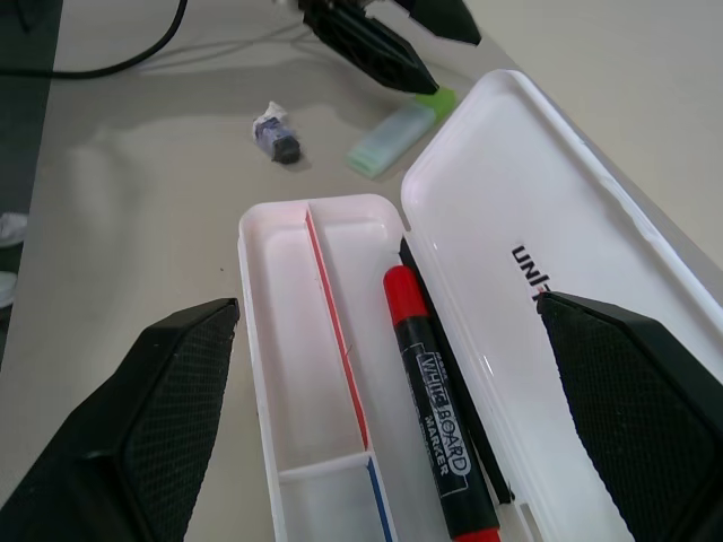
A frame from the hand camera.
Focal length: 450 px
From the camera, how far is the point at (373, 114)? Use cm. 30.5 centimeters or so.
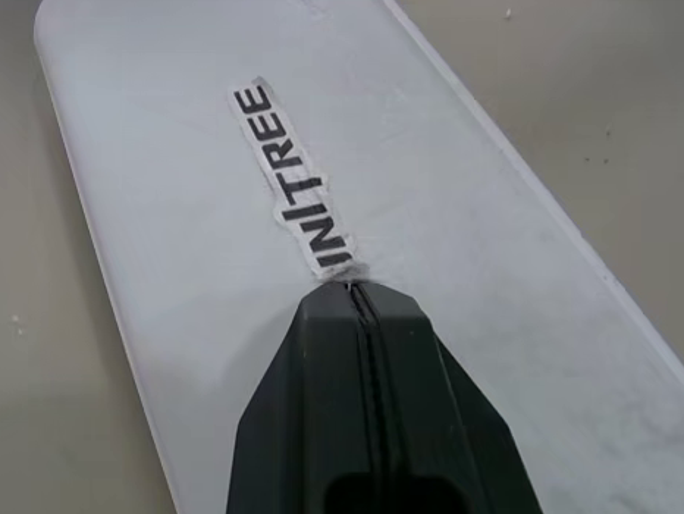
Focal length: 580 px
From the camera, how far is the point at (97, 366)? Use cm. 12.8 centimeters or so.
